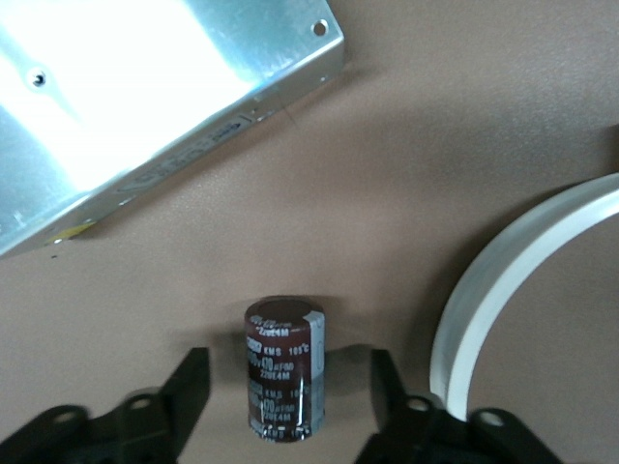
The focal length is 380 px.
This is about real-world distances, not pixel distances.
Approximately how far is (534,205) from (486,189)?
2.0 cm

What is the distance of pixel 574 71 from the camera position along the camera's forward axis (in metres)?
0.131

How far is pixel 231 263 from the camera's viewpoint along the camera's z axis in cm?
15.2

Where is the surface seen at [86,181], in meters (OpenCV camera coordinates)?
(-0.066, -0.016, 0.109)

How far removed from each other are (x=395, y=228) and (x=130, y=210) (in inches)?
4.14

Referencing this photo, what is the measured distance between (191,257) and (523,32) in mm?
148

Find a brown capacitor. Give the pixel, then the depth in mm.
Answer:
(282, 358), 128 mm

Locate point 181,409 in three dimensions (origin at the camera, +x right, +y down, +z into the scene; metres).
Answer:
(-0.044, 0.058, 0.125)

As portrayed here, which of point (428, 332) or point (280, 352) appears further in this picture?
point (428, 332)

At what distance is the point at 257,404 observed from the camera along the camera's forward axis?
135 millimetres

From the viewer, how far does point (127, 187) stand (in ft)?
0.405

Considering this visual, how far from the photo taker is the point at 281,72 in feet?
0.328

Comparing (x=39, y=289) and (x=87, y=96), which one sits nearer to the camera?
(x=87, y=96)

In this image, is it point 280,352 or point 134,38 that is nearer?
point 134,38

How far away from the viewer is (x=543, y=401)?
0.517 ft

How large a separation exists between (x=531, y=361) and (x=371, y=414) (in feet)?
0.231

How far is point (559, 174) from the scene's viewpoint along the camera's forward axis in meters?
0.139

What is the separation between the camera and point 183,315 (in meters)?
0.157
